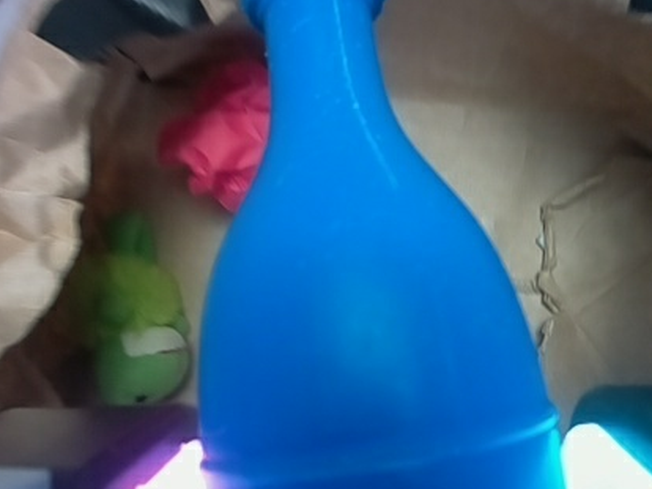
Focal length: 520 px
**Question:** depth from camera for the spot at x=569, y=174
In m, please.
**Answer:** 0.229

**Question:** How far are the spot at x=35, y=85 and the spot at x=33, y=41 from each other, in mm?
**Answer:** 11

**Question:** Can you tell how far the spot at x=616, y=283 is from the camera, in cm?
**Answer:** 22.4

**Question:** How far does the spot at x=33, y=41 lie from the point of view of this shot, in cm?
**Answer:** 12.6

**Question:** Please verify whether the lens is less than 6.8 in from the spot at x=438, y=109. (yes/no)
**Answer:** no

